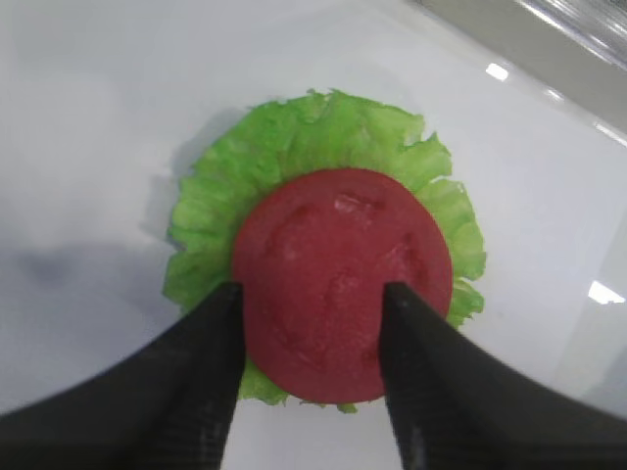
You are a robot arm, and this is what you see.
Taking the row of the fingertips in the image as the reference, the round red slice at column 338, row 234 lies above it.
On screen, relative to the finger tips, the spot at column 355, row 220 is higher.
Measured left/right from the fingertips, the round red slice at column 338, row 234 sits 0.8 centimetres right.
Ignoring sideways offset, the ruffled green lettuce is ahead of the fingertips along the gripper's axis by 6.5 centimetres.
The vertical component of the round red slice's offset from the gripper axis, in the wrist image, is 0.8 centimetres up.
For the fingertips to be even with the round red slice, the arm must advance 3.5 centimetres.
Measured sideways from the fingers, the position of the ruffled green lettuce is 0.8 centimetres left.
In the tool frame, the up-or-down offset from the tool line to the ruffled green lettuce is 3.2 centimetres up.
